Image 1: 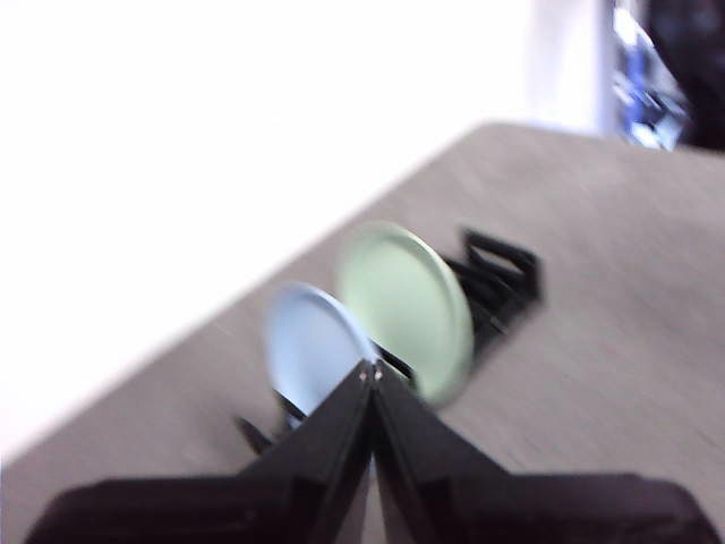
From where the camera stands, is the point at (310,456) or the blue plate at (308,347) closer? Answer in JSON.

{"value": "point at (310,456)"}

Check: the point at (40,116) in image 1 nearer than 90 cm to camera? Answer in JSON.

{"value": true}

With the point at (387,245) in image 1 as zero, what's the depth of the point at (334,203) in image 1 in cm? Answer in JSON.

{"value_cm": 36.1}

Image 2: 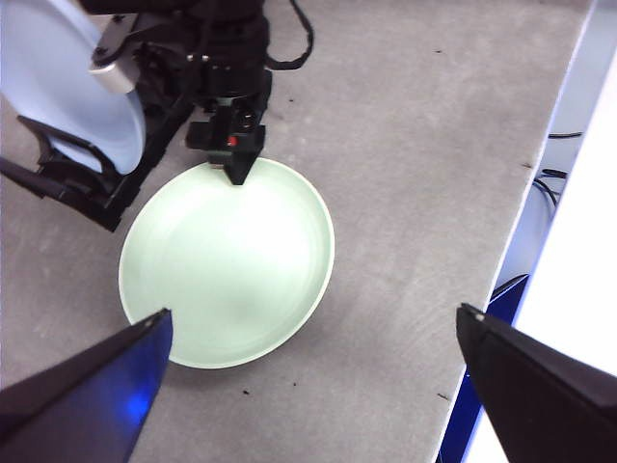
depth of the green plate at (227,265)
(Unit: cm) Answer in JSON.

{"value_cm": 41.4}

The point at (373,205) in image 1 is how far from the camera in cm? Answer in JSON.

{"value_cm": 97.7}

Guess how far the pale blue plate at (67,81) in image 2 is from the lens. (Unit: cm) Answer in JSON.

{"value_cm": 42.7}

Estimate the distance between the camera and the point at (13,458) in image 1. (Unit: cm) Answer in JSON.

{"value_cm": 70.6}

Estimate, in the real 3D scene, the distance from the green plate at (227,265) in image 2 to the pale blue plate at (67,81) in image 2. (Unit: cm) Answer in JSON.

{"value_cm": 23.8}

